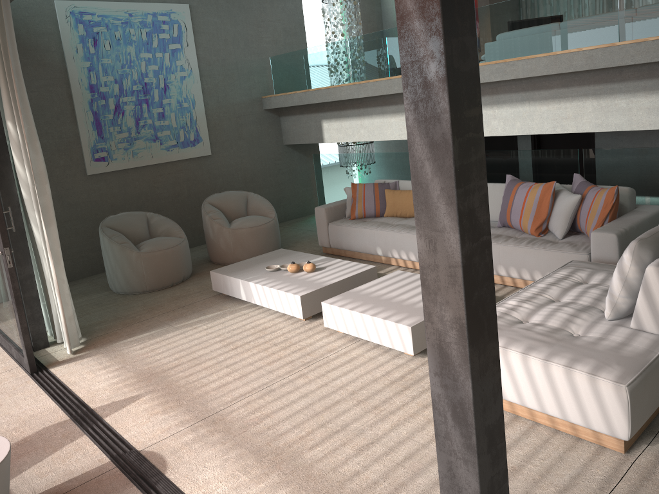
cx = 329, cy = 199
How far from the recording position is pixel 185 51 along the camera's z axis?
302 inches

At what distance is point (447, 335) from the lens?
1319 millimetres

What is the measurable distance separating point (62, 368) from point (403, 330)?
2.63 metres

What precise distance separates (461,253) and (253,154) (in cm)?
744

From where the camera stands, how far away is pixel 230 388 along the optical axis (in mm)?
3700

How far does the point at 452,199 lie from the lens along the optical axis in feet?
4.04

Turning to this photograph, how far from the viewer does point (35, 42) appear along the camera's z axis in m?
6.47

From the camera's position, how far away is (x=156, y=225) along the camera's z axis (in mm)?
6564

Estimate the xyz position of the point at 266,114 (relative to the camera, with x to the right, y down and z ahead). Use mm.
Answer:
(-962, -1283, 8633)

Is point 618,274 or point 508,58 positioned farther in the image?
point 508,58

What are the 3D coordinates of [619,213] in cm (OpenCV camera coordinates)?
(245, 12, 481)

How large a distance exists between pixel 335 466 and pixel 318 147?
22.7ft

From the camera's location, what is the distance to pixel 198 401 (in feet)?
11.8

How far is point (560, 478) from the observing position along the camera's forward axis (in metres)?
2.52

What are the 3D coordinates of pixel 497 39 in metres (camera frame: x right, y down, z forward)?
(1.70, -1.62, 5.75)

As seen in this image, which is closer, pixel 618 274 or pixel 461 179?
pixel 461 179

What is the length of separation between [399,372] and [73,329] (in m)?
2.73

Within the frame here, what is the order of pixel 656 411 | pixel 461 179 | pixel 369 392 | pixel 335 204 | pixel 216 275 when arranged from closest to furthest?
pixel 461 179, pixel 656 411, pixel 369 392, pixel 216 275, pixel 335 204

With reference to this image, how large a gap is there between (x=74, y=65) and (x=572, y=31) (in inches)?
215

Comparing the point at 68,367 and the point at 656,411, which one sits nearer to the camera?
the point at 656,411

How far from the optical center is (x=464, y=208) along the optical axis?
125 centimetres

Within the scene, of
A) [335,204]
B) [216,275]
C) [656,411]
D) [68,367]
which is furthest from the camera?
[335,204]

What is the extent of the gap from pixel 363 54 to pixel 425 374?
181 inches
